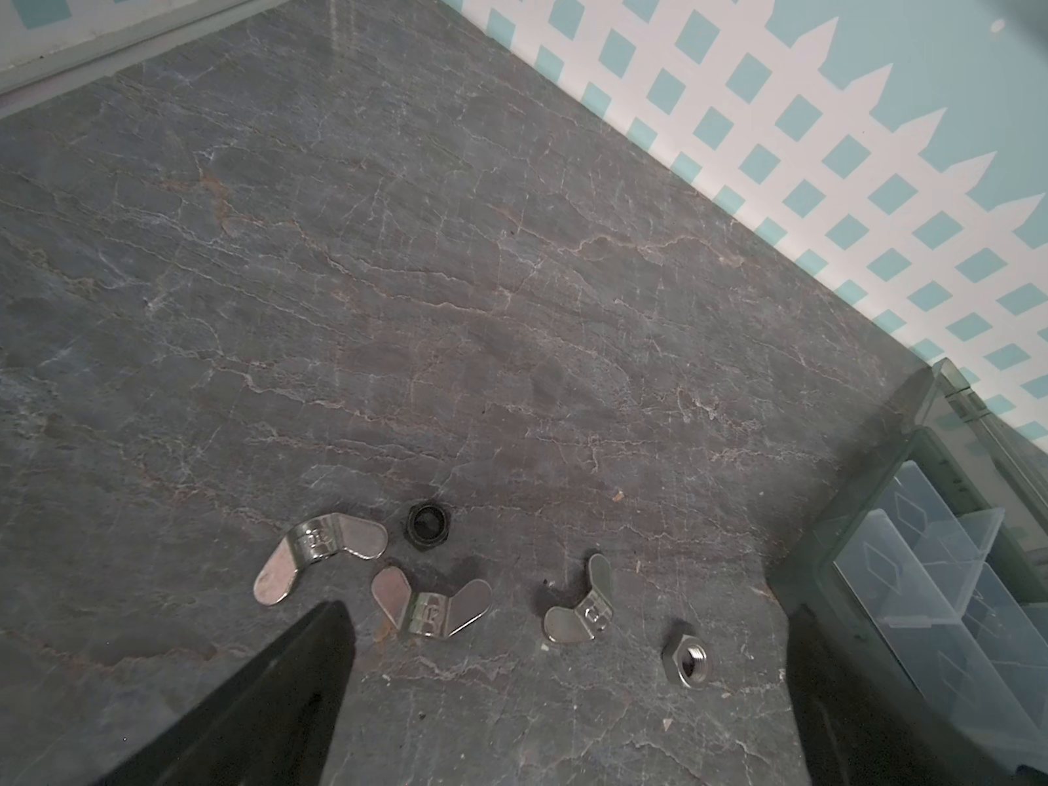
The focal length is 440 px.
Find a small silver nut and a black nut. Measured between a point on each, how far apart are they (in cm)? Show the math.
Small silver nut: pixel (688, 661), depth: about 24.7 cm
Black nut: pixel (430, 517), depth: about 22.5 cm
Offset across the image: about 16.1 cm
Depth offset = 24.7 - 22.5 = 2.2 cm
Straight-line distance = sqrt(offset across the image^2 + depth offset^2) = sqrt(16.1^2 + 2.2^2) = 16.2 cm
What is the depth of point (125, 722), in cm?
16.0
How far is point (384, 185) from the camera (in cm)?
30.8
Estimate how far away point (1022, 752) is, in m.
0.254
